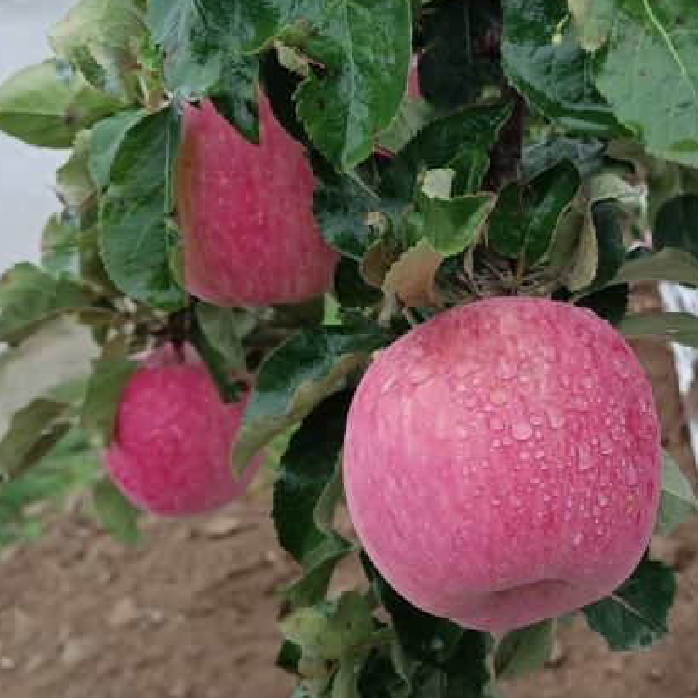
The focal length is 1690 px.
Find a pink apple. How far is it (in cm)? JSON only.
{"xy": [505, 461], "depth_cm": 46.9}
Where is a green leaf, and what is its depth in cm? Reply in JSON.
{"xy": [341, 24], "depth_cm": 43.9}
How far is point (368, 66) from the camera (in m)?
0.437
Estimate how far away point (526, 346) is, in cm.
47.3
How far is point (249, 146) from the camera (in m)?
0.563
